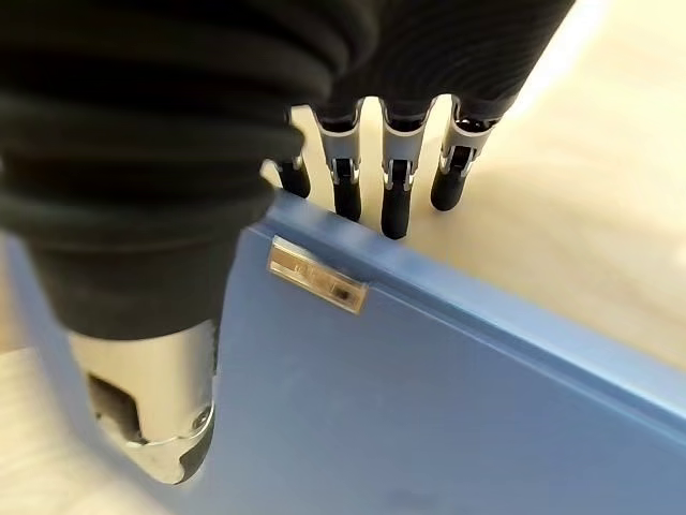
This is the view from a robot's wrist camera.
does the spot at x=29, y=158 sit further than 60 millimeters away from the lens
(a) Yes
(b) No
b
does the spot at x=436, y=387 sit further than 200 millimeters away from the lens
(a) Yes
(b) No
b
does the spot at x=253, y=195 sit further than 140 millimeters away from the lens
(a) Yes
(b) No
b
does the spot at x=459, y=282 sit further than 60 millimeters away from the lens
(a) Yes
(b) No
a
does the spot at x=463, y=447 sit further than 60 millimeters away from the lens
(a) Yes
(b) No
a
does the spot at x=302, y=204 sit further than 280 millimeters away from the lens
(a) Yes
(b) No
b
